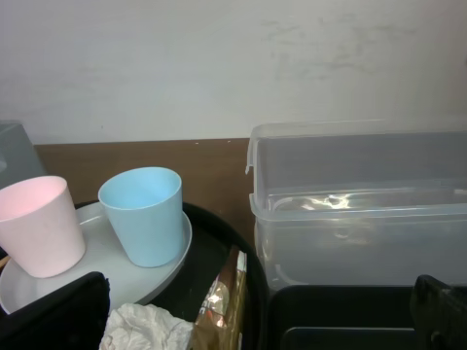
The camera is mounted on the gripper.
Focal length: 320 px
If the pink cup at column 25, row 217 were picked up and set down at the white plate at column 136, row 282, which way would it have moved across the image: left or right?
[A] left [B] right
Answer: [B]
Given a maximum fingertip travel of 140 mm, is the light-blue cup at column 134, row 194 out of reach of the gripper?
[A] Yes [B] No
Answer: [A]
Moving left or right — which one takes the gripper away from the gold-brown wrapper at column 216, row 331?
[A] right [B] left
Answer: [A]
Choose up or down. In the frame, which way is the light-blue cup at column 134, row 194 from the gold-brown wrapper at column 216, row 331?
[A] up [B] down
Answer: [A]
